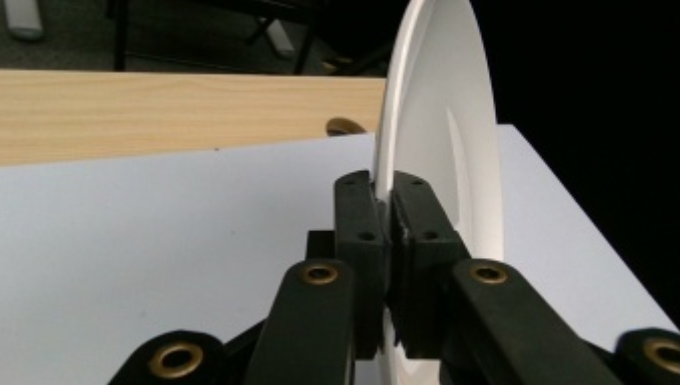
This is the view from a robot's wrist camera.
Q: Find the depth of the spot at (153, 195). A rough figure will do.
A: I'd say 11 inches.
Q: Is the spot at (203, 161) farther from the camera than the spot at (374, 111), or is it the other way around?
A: I'd go with the spot at (374, 111).
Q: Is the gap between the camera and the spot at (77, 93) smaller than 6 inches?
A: no
